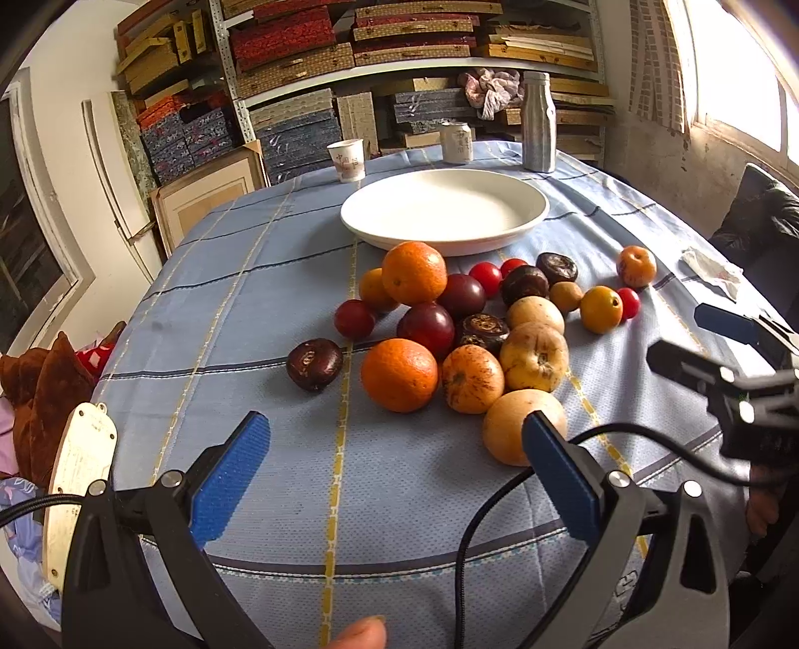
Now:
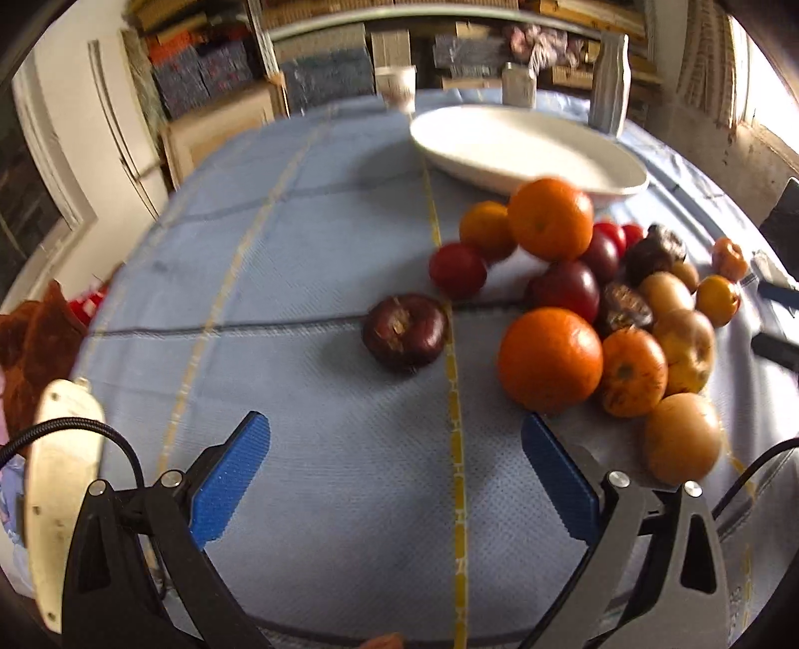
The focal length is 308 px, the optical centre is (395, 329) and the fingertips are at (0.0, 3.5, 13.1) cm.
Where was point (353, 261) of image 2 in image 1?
[291, 319]
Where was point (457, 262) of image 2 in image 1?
[350, 314]
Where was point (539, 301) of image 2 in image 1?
[402, 335]
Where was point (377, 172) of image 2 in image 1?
[323, 244]
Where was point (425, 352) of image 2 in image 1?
[322, 376]
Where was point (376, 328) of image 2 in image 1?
[292, 362]
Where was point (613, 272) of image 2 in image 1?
[478, 304]
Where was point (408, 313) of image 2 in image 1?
[313, 351]
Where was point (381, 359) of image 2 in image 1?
[298, 383]
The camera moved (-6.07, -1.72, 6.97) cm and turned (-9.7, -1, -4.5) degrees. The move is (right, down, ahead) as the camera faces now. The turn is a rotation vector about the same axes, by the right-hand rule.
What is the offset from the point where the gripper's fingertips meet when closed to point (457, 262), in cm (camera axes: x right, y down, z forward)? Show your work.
In image 1: (350, 314)
Lens distortion: small
Corrected for the turn = (350, 314) rotated by (9.7, 1, 4.5) degrees = (358, 258)
Shift in x = 358 - 457 = -99 px
Pixels from centre = 358 - 395 = -37 px
Depth = (focal length · move right - pixels from centre · move ahead) / shift = (308 · (-6.07) - (-37) · 6.97) / (-99) = (-1869.56 - (-257.89)) / (-99) = -1611.67 / (-99) = 16.3 cm
Right of the camera ≈ 3.4 cm
Down from the camera ≈ -3.7 cm
Offset = (right, down, depth) - fingertips = (3.4, -3.7, 16.3) - (0.0, 3.5, 13.1) = (3.4, -7.2, 3.2) cm
Would the fingertips close on that exact spot? no
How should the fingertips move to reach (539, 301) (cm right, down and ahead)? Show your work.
In image 1: (402, 335)
Lens distortion: too large to triangulate
Depth ≈ 13.9 cm
Right of the camera ≈ 7.1 cm
Down from the camera ≈ -1.4 cm
Offset = (right, down, depth) - fingertips = (7.1, -1.4, 13.9) - (0.0, 3.5, 13.1) = (7.1, -4.9, 0.8) cm
Would the fingertips close on that exact spot? no
